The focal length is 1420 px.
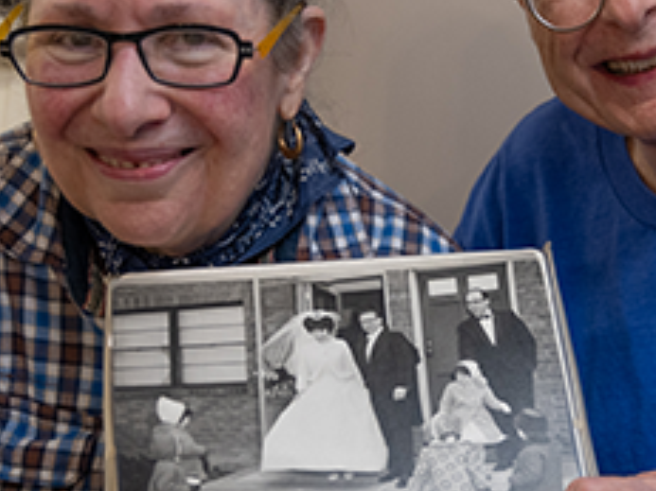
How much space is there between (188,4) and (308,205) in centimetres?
21

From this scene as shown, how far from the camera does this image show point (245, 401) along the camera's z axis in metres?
0.86

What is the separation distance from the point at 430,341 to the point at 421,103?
3.69ft

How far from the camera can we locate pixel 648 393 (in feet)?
3.75

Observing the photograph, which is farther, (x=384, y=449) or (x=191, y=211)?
(x=191, y=211)

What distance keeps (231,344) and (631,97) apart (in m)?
0.42

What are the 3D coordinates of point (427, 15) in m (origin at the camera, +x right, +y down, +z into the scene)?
(0.14, -0.31, 1.93)

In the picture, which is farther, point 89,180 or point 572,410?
point 89,180

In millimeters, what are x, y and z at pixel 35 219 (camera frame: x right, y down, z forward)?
(-221, -18, 1107)

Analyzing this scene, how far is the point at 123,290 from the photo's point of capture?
2.98 feet

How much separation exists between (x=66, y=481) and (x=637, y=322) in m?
0.48

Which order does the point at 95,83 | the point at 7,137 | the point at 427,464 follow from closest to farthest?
the point at 427,464 < the point at 95,83 < the point at 7,137

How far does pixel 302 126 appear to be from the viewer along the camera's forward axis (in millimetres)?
1165

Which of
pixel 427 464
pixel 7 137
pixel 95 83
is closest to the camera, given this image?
pixel 427 464

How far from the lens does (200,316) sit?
0.89 m

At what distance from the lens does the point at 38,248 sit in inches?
43.6

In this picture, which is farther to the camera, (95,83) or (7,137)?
(7,137)

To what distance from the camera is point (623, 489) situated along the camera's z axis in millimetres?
790

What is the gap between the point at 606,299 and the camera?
119 centimetres

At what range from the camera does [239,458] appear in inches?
32.9

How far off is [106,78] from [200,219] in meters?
0.13

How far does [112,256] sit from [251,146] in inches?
6.0

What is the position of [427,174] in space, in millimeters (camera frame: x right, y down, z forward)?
(140, -99, 1996)
